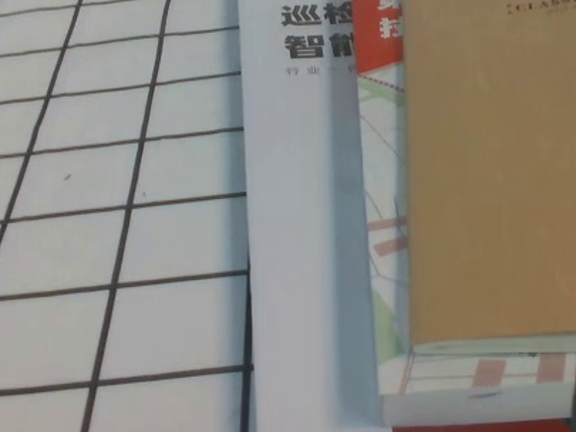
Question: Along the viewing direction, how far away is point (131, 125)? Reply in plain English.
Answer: I'd estimate 396 millimeters.

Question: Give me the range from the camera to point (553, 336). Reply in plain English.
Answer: Somewhere near 241 millimeters.

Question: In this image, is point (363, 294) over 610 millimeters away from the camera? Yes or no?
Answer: no

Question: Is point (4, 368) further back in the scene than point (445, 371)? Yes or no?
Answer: yes

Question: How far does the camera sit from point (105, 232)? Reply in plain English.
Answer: Estimated at 350 millimeters.

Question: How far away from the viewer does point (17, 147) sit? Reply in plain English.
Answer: 400 millimeters or so.

